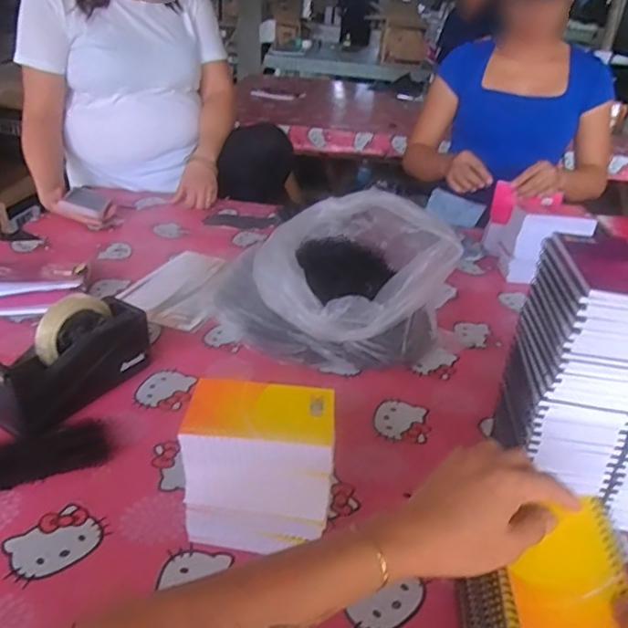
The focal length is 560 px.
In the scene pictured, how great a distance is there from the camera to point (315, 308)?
77.1cm

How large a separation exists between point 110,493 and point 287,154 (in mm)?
1050

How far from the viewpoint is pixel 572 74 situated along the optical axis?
4.331 ft

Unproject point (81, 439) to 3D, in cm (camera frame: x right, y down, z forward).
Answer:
(-27.7, 15.0, 67.1)

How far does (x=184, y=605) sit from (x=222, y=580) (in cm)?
2.7

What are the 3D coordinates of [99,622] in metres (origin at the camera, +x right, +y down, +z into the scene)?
(-0.119, 0.171, 0.311)

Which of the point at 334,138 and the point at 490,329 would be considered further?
the point at 334,138

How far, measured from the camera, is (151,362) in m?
0.81

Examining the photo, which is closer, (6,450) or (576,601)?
(576,601)

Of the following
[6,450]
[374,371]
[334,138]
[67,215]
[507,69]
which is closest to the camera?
[6,450]

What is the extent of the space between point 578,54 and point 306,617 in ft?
4.55

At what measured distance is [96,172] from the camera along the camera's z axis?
144.6cm

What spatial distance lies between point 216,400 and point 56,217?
889 millimetres

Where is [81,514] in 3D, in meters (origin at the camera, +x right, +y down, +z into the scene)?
(-0.242, 0.208, 0.585)

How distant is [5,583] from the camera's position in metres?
0.52

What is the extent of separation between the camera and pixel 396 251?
2.898 feet

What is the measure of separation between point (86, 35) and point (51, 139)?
27.2 cm

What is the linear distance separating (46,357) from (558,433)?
584mm

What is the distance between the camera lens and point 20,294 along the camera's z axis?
0.91 metres

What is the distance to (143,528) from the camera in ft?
1.89

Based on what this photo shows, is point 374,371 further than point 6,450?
Yes

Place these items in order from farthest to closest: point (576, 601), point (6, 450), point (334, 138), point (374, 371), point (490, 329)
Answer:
point (334, 138) → point (490, 329) → point (374, 371) → point (6, 450) → point (576, 601)

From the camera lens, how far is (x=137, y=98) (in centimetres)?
136.6
